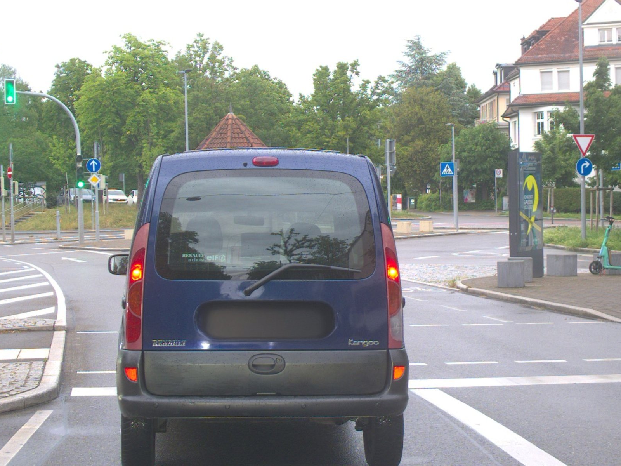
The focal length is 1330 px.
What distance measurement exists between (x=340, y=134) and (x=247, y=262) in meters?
73.1

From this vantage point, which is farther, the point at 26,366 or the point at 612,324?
the point at 612,324

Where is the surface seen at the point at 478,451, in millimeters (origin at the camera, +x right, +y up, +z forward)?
(1064, -1372, 8453)

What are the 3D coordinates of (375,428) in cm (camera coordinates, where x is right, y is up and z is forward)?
(37, -111, 759)

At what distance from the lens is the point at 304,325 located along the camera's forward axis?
7.04 metres

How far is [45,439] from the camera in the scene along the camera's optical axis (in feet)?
28.6

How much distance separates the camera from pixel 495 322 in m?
17.5

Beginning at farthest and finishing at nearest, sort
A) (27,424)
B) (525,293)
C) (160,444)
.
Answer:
(525,293) → (27,424) → (160,444)

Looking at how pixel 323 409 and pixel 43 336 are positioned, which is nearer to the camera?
pixel 323 409

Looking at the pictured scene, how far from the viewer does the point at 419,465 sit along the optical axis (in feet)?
26.2

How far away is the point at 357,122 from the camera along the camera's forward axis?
76.4 meters

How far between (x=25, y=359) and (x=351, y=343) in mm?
6719

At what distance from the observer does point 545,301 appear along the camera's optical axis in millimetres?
20001

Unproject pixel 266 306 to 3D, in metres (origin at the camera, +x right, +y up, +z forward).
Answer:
(-0.23, -0.38, 6.97)

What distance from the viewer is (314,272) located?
7.05 meters

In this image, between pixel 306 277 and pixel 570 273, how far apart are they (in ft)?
69.2

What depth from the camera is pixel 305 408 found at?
7.11m

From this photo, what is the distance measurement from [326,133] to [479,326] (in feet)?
199

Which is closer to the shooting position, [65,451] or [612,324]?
[65,451]

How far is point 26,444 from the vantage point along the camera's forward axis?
8.64 meters

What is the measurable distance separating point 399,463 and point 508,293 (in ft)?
48.6

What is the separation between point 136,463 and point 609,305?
12.8 m

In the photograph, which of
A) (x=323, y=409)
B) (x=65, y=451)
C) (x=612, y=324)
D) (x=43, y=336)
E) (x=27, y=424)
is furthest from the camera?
(x=612, y=324)
